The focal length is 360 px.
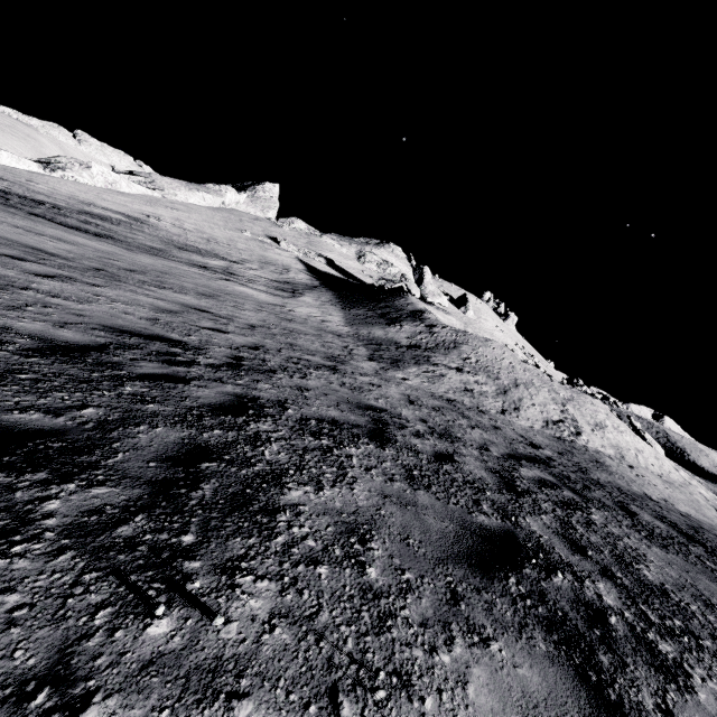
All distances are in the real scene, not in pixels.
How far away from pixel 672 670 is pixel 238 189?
195 feet

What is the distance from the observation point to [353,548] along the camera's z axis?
244cm

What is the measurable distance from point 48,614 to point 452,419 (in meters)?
8.75

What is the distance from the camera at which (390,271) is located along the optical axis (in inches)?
1914

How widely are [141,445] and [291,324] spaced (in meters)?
10.9

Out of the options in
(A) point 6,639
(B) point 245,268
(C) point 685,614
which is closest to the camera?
(A) point 6,639

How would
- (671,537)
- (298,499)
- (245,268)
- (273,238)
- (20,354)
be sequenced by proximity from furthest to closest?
(273,238)
(245,268)
(671,537)
(20,354)
(298,499)

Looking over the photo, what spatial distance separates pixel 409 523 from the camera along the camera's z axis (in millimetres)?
3080

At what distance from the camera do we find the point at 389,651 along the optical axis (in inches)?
68.4

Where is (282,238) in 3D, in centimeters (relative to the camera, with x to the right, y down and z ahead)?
(-796, -1267, 3772)

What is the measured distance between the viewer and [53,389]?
321 centimetres

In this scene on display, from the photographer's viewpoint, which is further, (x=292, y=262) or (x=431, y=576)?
(x=292, y=262)

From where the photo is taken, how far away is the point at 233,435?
3.48 metres

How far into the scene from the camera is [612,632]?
8.55 ft

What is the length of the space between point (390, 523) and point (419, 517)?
442 mm

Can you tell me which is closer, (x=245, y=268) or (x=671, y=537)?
(x=671, y=537)

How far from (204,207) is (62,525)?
4143 centimetres

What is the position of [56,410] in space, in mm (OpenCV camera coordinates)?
(-2411, 416, 2863)

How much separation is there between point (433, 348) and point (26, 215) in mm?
17010

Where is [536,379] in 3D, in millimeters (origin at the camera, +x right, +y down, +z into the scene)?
(9852, 1150, 19891)

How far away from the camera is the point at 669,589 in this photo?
3.78 metres

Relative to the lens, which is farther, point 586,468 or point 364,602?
point 586,468

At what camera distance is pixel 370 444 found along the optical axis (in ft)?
15.9
